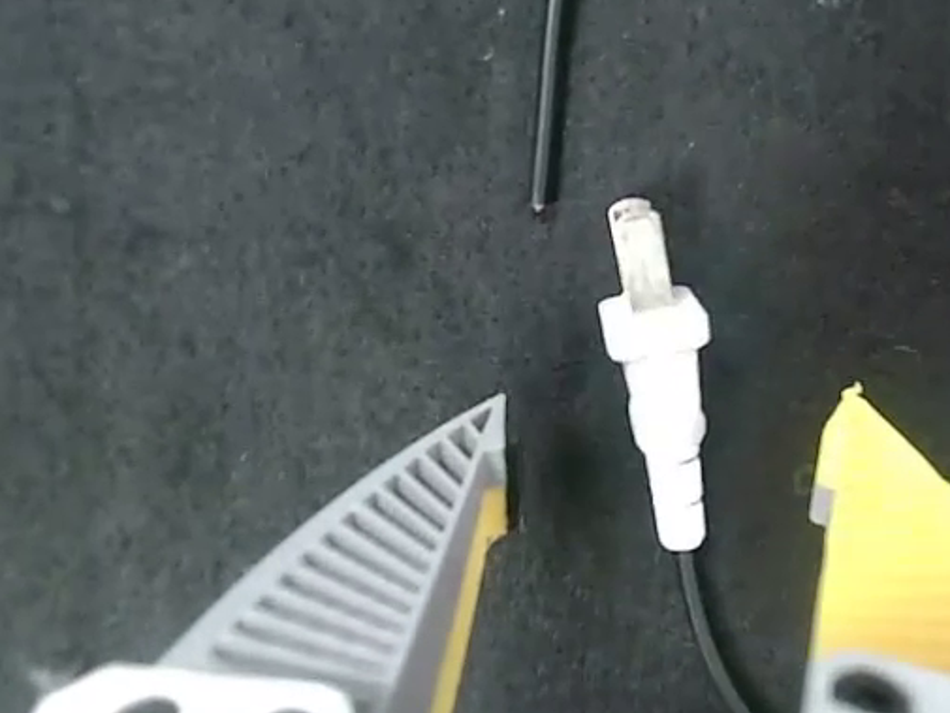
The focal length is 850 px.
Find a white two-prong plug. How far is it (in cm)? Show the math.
Position in the image: (655, 397)
Endpoints: (624, 200), (705, 525)
Apparent size = sqrt((705 - 624)**2 + (525 - 200)**2) = 335 px
Physical size ~ 5.5 cm
Distance = focal length * physical size / apparent size = 850 * 5.5 / 335 = 14.0 cm
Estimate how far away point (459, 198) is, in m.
0.138
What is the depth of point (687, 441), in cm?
13.0
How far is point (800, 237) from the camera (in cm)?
14.0
